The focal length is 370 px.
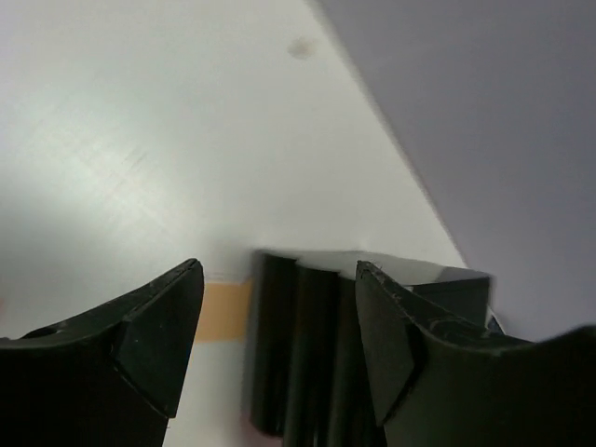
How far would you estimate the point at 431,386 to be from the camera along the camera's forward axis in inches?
2.62

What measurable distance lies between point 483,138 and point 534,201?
0.124 metres

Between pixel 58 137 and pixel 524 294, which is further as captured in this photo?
pixel 524 294

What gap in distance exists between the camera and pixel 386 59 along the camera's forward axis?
0.435m

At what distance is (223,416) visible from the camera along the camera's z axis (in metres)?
0.401

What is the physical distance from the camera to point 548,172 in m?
0.442

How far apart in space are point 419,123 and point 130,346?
1.594 feet

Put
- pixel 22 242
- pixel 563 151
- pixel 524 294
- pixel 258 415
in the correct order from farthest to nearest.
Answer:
1. pixel 524 294
2. pixel 563 151
3. pixel 258 415
4. pixel 22 242

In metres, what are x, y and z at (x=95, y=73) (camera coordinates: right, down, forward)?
(-0.164, -0.129, 0.302)

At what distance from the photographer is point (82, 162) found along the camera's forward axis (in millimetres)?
301

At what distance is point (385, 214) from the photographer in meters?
0.551

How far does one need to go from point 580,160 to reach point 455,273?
0.683 ft

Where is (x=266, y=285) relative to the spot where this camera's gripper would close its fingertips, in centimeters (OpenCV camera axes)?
(-2.0, 4.3, 22.8)

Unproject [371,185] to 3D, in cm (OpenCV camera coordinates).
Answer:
(11.5, -5.9, 52.6)

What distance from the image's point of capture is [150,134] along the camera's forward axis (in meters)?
0.333

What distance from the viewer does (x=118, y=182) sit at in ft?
1.047

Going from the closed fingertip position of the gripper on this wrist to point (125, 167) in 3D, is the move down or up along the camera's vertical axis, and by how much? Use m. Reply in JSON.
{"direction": "up", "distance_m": 0.070}

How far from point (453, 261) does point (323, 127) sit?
39.8 cm

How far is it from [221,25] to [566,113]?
0.365 metres

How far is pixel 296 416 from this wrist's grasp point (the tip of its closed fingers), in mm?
228

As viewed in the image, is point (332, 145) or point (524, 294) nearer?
point (332, 145)

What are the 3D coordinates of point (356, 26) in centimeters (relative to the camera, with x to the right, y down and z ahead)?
(7.5, -23.2, 42.0)

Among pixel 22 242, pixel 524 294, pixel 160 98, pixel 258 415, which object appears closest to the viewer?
pixel 22 242

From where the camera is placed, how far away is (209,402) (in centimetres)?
39.0

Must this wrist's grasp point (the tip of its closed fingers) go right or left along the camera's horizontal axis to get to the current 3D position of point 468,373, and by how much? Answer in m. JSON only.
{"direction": "right", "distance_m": 0.031}

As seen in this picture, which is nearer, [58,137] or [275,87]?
[58,137]

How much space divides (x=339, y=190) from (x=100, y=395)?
0.437 meters
